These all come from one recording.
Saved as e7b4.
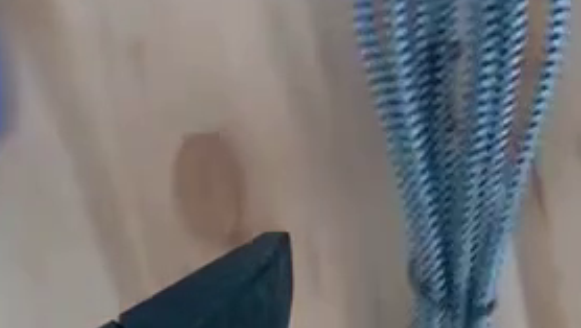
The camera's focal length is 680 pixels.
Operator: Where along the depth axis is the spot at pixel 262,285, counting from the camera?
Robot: 92mm.
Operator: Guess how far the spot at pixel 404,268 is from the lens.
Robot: 157mm.
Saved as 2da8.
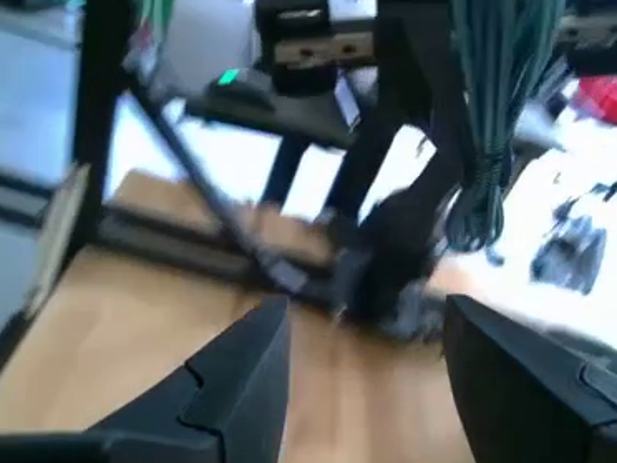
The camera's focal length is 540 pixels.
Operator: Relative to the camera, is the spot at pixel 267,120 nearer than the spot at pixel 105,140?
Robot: No.
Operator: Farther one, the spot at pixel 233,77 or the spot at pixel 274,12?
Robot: The spot at pixel 233,77.
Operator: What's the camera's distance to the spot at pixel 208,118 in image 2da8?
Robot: 890mm.
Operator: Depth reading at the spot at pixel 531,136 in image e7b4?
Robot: 136mm.
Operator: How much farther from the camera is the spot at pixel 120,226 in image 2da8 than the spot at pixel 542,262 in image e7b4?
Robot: 505mm.
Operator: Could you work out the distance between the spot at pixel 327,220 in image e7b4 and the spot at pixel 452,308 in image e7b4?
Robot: 36mm.
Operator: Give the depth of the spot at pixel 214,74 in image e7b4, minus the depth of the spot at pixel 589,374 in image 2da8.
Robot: 86mm.
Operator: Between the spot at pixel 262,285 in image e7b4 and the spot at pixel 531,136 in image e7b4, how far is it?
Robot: 73mm.
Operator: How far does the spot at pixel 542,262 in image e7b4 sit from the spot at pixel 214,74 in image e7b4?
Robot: 85mm.
